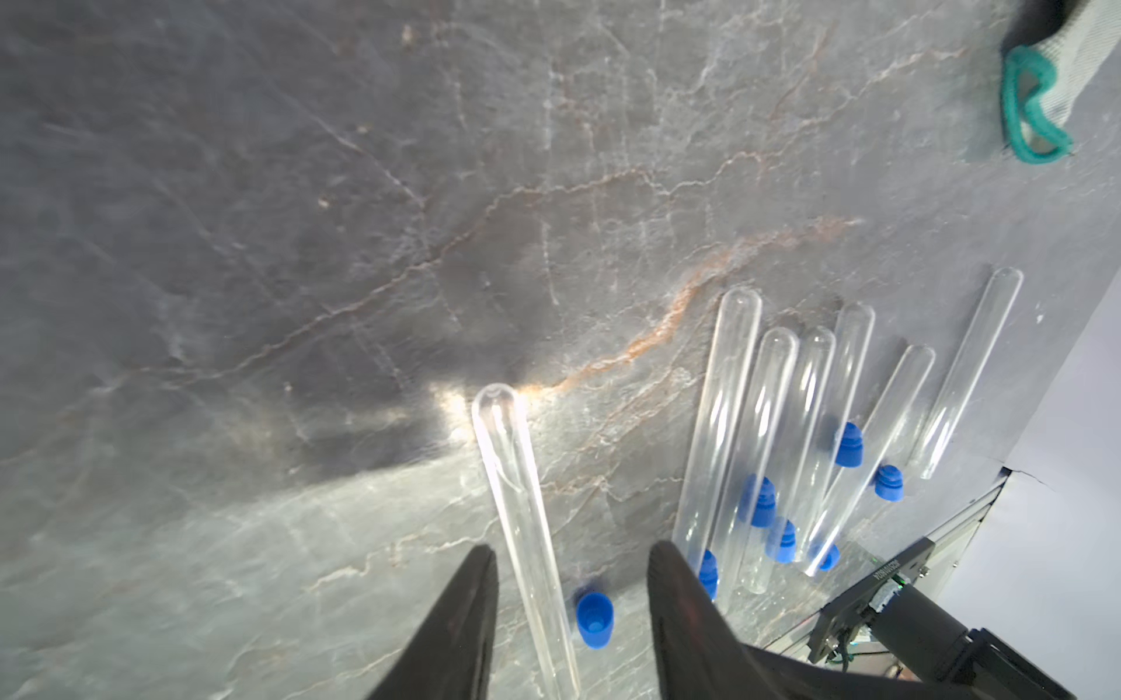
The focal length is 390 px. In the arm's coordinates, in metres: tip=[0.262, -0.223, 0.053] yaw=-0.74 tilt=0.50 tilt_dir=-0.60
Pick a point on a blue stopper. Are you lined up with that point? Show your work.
Blue stopper: at (593, 608)
Where the gripper would land: (511, 475)
Gap right in the picture: about 0.029 m
Gap up in the picture: about -0.074 m
Picture right, in the arm's axes = (cos(yaw), sin(yaw)) = (cos(-0.74), sin(-0.74)) = (0.738, -0.674)
Picture up, in the arm's axes = (-sin(yaw), cos(yaw)) = (0.674, 0.738)
Move = gap right * picture right + gap up * picture up = 0.029 * (0.738, -0.674) + (-0.074) * (0.674, 0.738) = (-0.028, -0.074) m
Target = tip + move = (0.262, -0.223) + (-0.028, -0.074) = (0.234, -0.297) m
Distance to move = sqrt((-0.028)^2 + (-0.074)^2) = 0.079 m
Lined up (within 0.02 m)? 0.079 >= 0.02, so no
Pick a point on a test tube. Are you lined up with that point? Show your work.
Test tube: at (500, 406)
Where the gripper would land: (511, 475)
Gap right in the picture: about -0.002 m
Gap up in the picture: about 0.024 m
Picture right, in the arm's axes = (cos(yaw), sin(yaw)) = (cos(-0.74), sin(-0.74)) = (0.738, -0.674)
Picture up, in the arm's axes = (-sin(yaw), cos(yaw)) = (0.674, 0.738)
Move = gap right * picture right + gap up * picture up = -0.002 * (0.738, -0.674) + 0.024 * (0.674, 0.738) = (0.015, 0.019) m
Target = tip + move = (0.262, -0.223) + (0.015, 0.019) = (0.277, -0.204) m
Distance to move = sqrt(0.015^2 + 0.019^2) = 0.024 m
Lined up (within 0.02 m)? 0.024 >= 0.02, so no
